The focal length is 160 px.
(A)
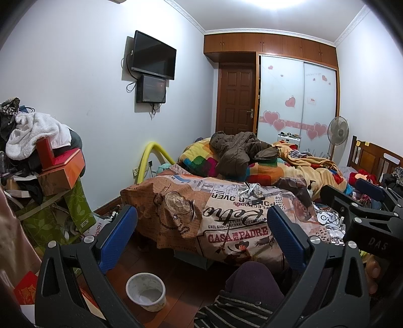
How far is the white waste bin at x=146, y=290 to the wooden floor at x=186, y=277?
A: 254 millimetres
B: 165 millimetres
A
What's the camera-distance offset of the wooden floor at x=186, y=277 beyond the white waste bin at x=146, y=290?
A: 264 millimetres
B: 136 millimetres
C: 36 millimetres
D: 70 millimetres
B
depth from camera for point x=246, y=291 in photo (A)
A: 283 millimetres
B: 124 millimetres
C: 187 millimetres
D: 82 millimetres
A
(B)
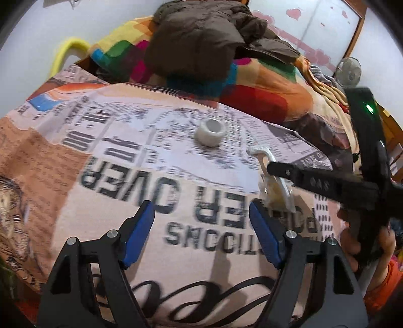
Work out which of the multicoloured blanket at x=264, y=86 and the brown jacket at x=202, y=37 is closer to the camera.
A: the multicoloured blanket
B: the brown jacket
B
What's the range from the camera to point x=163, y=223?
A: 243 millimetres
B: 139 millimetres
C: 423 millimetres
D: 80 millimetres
B
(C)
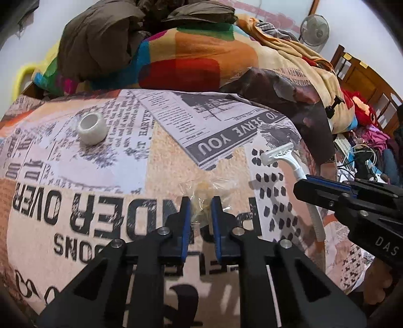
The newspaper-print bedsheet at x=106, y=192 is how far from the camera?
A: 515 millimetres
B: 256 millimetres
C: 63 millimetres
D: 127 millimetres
D
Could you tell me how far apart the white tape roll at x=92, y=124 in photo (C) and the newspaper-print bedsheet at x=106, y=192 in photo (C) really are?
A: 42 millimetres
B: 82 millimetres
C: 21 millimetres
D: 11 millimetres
B
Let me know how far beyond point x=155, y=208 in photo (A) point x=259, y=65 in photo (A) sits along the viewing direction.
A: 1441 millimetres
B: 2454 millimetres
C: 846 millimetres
A
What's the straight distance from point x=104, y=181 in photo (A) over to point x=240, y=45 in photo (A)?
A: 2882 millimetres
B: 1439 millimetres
A
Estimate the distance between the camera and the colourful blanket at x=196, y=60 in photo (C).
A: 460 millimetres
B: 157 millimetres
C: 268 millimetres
C
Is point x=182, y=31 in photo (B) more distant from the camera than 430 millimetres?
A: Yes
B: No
B
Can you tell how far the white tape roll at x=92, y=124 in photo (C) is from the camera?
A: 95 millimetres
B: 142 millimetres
B
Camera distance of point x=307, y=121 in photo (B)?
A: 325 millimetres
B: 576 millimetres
A
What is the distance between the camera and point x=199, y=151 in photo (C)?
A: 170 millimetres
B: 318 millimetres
A
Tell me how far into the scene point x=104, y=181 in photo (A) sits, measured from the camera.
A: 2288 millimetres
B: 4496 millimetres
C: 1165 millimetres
C
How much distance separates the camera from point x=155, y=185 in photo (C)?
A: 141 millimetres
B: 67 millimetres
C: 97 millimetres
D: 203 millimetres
A
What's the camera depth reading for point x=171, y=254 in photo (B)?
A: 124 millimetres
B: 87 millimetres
A
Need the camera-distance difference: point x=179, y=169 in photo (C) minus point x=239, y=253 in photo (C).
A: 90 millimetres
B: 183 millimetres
A
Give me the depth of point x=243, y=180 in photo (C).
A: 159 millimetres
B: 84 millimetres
A
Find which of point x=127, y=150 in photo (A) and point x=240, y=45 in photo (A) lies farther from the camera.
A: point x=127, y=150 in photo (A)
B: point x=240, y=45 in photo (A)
B
